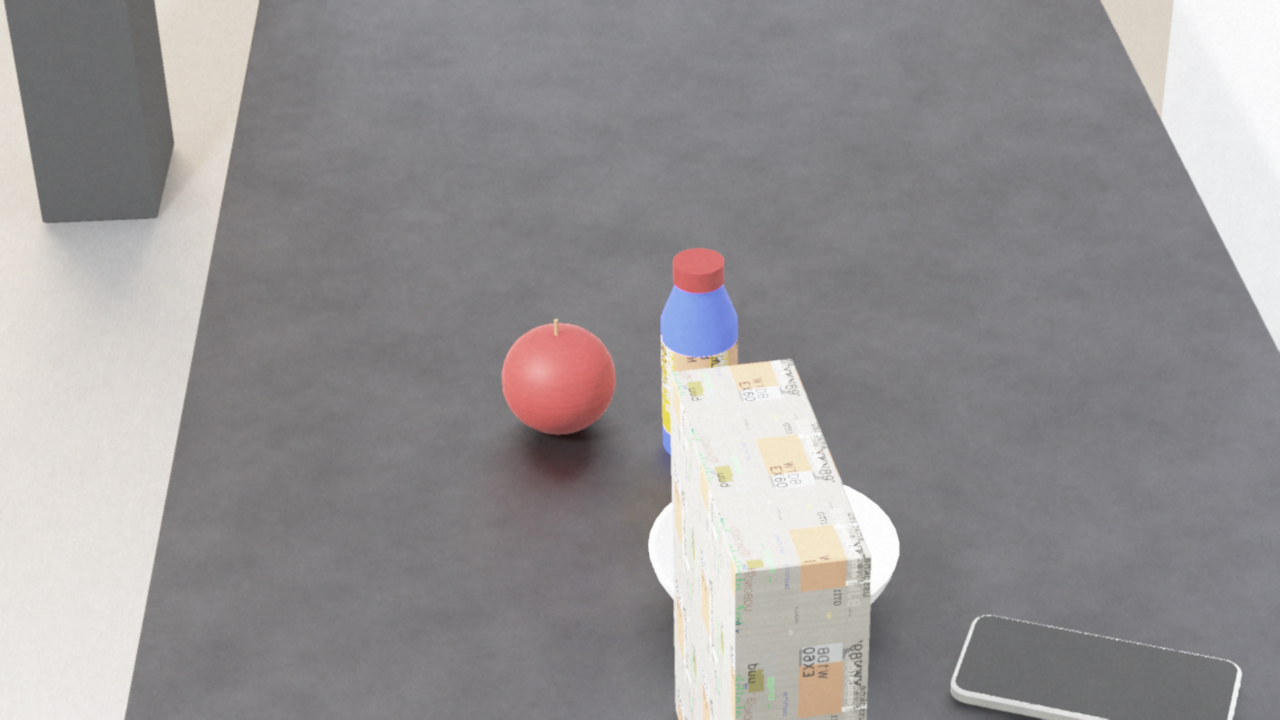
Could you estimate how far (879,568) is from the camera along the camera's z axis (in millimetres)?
1358

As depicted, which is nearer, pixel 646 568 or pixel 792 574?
pixel 792 574

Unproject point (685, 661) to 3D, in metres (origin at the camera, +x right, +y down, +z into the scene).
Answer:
(0.023, 0.152, 1.235)

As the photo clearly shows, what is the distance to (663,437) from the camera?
4.916 ft

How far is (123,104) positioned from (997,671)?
191.2 cm

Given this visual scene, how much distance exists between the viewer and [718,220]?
1735 mm

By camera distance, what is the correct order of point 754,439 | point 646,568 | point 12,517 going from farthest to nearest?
point 12,517 → point 646,568 → point 754,439

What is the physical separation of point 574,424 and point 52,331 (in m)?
1.492

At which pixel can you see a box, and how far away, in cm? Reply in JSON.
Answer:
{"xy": [763, 554], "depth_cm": 105.5}

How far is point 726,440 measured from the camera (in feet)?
3.703

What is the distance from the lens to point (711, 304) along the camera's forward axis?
4.703ft

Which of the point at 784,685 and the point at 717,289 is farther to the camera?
the point at 717,289

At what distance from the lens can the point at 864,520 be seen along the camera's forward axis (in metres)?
1.385

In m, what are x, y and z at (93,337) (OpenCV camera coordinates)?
(-0.629, -0.026, 2.822)

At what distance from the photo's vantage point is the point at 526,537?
1.424 metres

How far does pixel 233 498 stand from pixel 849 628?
0.515 m

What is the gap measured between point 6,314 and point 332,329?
1358 mm

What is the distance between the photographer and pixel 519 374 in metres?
1.481
